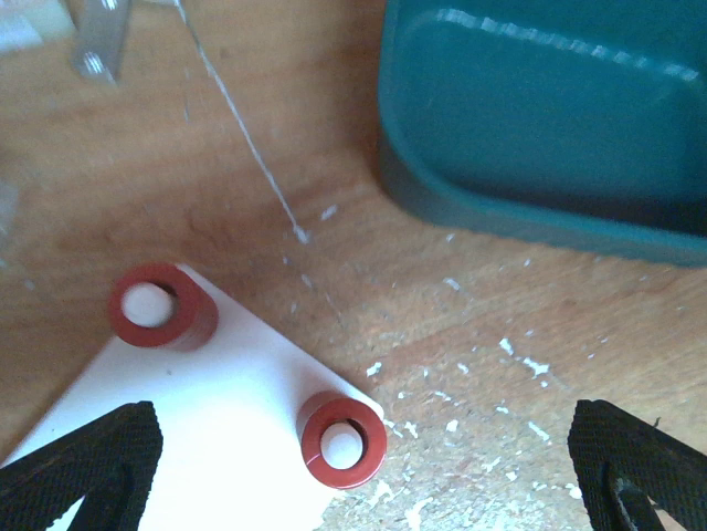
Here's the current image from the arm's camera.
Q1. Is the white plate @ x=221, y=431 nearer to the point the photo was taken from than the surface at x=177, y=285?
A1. No.

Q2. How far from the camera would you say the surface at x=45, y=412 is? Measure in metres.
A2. Approx. 0.192 metres.

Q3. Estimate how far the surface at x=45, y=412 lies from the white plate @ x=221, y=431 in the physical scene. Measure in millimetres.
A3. Approx. 82 millimetres.

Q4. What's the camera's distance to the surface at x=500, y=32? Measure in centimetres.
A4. Approx. 26.8 centimetres.

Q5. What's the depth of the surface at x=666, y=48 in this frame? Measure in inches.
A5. Approx. 10.7 inches.

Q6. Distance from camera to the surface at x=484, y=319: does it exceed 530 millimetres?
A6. No.

